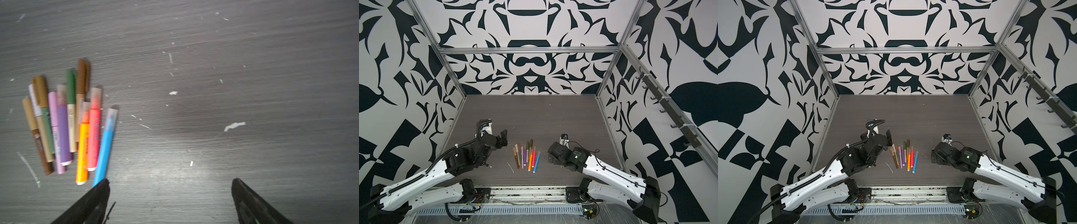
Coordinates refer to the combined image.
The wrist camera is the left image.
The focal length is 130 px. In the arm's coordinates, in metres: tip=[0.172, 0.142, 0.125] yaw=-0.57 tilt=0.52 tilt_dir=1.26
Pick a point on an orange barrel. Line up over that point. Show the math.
Orange barrel: pixel (83, 155)
Where the gripper would land: (185, 149)
Gap right in the image: about -0.172 m
Gap up in the image: about -0.013 m
Image right, in the arm's axes = (cos(yaw), sin(yaw)) = (cos(-0.57), sin(-0.57)) = (0.842, -0.540)
Image up, in the arm's axes = (-sin(yaw), cos(yaw)) = (0.540, 0.842)
Move = gap right * image right + gap up * image up = -0.172 * (0.842, -0.540) + (-0.013) * (0.540, 0.842) = (-0.152, 0.082) m
New position = tip + move = (0.172, 0.142) + (-0.152, 0.082) = (0.020, 0.224) m
Distance to move = sqrt((-0.152)^2 + 0.082^2) = 0.173 m
Lined up before the move (within 0.02 m)? 0.173 >= 0.02, so no
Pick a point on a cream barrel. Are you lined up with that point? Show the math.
Cream barrel: pixel (72, 128)
Where the gripper would land: (185, 149)
Gap right in the image: about -0.196 m
Gap up in the image: about 0.030 m
Image right, in the arm's axes = (cos(yaw), sin(yaw)) = (cos(-0.57), sin(-0.57)) = (0.842, -0.540)
Image up, in the arm's axes = (-sin(yaw), cos(yaw)) = (0.540, 0.842)
Move = gap right * image right + gap up * image up = -0.196 * (0.842, -0.540) + 0.030 * (0.540, 0.842) = (-0.149, 0.131) m
New position = tip + move = (0.172, 0.142) + (-0.149, 0.131) = (0.023, 0.273) m
Distance to move = sqrt((-0.149)^2 + 0.131^2) = 0.198 m
Lined up (within 0.02 m)? 0.198 >= 0.02, so no
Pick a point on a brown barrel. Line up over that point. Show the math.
Brown barrel: pixel (41, 152)
Where the gripper would land: (185, 149)
Gap right in the image: about -0.256 m
Gap up in the image: about -0.012 m
Image right, in the arm's axes = (cos(yaw), sin(yaw)) = (cos(-0.57), sin(-0.57)) = (0.842, -0.540)
Image up, in the arm's axes = (-sin(yaw), cos(yaw)) = (0.540, 0.842)
Move = gap right * image right + gap up * image up = -0.256 * (0.842, -0.540) + (-0.012) * (0.540, 0.842) = (-0.222, 0.128) m
New position = tip + move = (0.172, 0.142) + (-0.222, 0.128) = (-0.050, 0.270) m
Distance to move = sqrt((-0.222)^2 + 0.128^2) = 0.256 m
Lined up before the move (within 0.02 m)? 0.256 >= 0.02, so no
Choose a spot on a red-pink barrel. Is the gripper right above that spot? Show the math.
Red-pink barrel: pixel (94, 139)
Where the gripper would land: (185, 149)
Gap right in the image: about -0.153 m
Gap up in the image: about 0.012 m
Image right, in the arm's axes = (cos(yaw), sin(yaw)) = (cos(-0.57), sin(-0.57)) = (0.842, -0.540)
Image up, in the arm's axes = (-sin(yaw), cos(yaw)) = (0.540, 0.842)
Move = gap right * image right + gap up * image up = -0.153 * (0.842, -0.540) + 0.012 * (0.540, 0.842) = (-0.122, 0.093) m
New position = tip + move = (0.172, 0.142) + (-0.122, 0.093) = (0.050, 0.235) m
Distance to move = sqrt((-0.122)^2 + 0.093^2) = 0.153 m
Lined up (within 0.02 m)? 0.153 >= 0.02, so no
